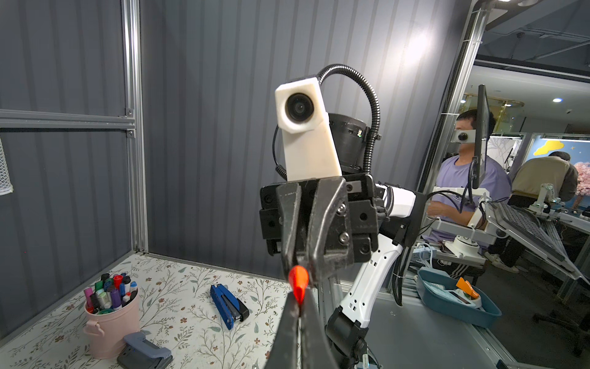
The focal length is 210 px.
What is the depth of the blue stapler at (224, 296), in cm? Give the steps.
Real span ≈ 12.1 cm
Endpoints: (218, 284), (237, 318)
Span in pixels = √((237 - 218)² + (318 - 284)²) = 39 px
Depth = focal length · real span / span in pixels = 210 · 12.1 / 39 = 65.2 cm
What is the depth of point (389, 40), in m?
0.617
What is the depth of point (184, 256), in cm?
85.1
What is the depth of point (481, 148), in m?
0.500
